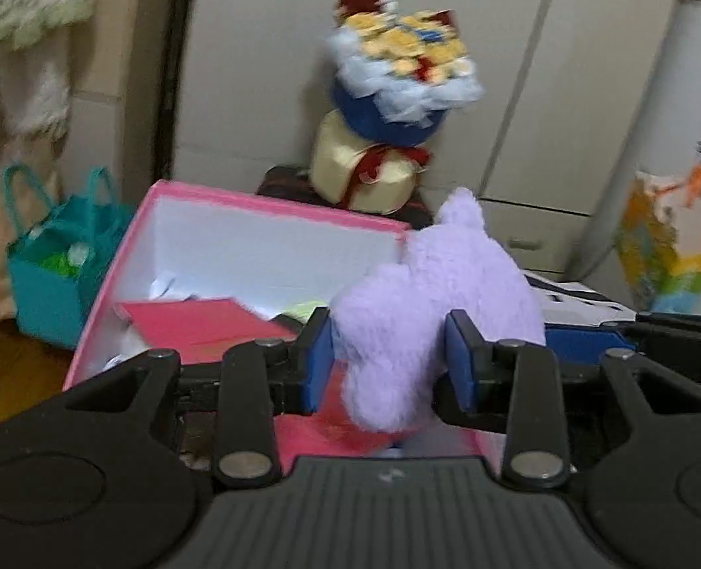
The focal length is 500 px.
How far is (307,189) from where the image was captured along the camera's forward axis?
92.5cm

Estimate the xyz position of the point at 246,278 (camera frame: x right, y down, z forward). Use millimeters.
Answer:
(-87, -4, 414)

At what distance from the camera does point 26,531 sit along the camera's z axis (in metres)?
0.046

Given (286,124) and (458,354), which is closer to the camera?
(458,354)

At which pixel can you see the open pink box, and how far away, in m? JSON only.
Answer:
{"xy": [249, 221], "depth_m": 0.381}

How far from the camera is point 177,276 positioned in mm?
409

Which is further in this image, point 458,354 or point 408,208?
point 408,208

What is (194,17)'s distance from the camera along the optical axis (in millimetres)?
830

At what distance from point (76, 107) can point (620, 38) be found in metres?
1.305

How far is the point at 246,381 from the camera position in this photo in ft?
0.303

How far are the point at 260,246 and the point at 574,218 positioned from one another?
1054 mm

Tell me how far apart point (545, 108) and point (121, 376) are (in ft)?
3.652

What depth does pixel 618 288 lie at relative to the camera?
106.0cm

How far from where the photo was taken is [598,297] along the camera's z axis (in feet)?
2.099

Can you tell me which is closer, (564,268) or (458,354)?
(458,354)

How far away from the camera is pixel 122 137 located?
3.542ft

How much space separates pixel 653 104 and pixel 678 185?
0.340 metres

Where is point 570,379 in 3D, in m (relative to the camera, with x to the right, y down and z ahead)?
(0.045, 0.021, 0.096)

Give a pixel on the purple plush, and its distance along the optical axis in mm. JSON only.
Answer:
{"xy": [436, 301], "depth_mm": 167}
